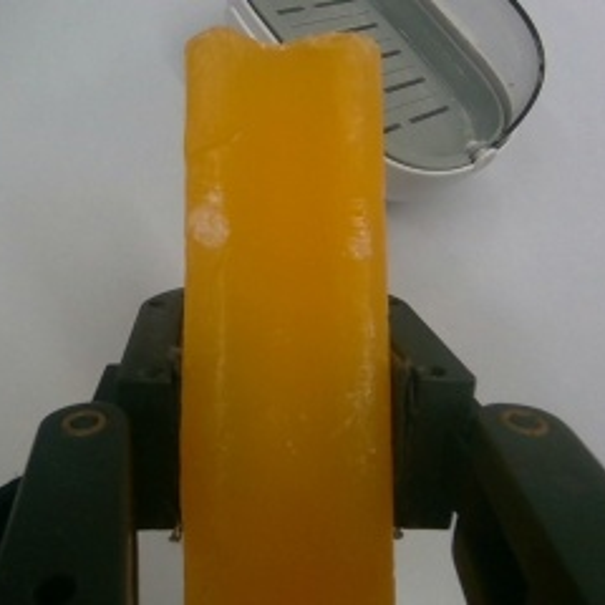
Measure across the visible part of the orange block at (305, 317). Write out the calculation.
Real size ≈ 2.9 cm
Endpoints: (185, 317), (386, 317)
Apparent size = 386 - 185 = 201 px
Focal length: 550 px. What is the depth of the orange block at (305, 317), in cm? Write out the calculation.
Depth = focal length * real size / apparent size = 550 * 2.9 / 201 = 7.9 cm
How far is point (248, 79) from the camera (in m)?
0.082
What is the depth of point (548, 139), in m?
0.253
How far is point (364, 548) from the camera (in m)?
0.075
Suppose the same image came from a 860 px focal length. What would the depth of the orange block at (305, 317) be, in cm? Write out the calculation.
Depth = focal length * real size / apparent size = 860 * 2.9 / 201 = 12.4 cm
